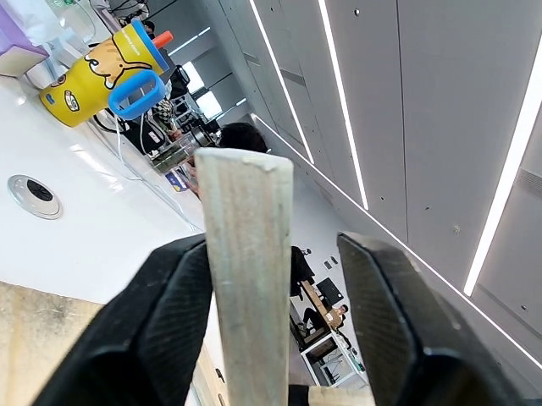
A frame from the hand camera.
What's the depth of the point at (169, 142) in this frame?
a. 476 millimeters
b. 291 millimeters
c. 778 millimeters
c
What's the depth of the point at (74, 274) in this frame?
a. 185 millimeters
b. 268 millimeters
b
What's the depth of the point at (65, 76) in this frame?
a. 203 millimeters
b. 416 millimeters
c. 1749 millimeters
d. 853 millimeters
b
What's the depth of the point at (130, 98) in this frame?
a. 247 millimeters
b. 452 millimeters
b
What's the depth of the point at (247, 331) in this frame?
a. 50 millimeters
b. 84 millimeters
b
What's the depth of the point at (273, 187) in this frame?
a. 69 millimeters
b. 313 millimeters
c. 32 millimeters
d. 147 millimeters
a
